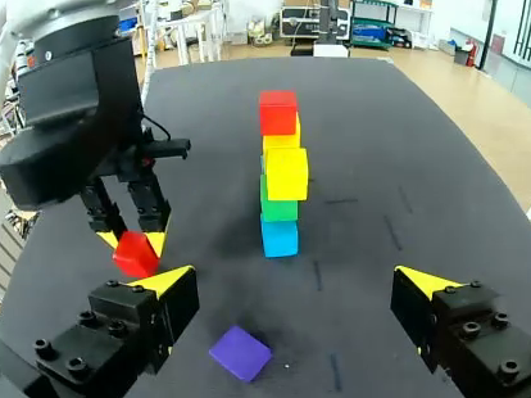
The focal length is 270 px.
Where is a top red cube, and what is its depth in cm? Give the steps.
Pixel: (277, 113)
Endpoints: (278, 91), (278, 135)
Apparent span = 135 - 91 = 44 px
Physical span: about 3.8 cm
Depth = focal length * physical span / apparent span = 270 * 3.8 / 44 = 23.3 cm
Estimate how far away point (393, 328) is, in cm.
18.8
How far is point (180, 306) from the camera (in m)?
0.085
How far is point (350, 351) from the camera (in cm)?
17.5
